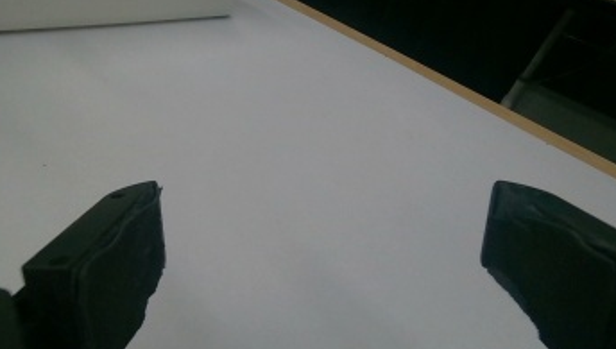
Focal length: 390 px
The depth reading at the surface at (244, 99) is 31.3 cm.
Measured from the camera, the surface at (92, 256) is 6.1 cm away.
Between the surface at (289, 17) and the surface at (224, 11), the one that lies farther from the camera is the surface at (289, 17).
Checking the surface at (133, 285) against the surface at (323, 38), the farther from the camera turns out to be the surface at (323, 38).
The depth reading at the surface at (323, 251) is 21.2 cm.
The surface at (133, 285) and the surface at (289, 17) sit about 48.4 cm from each other.
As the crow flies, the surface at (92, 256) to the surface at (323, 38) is 45.1 cm.
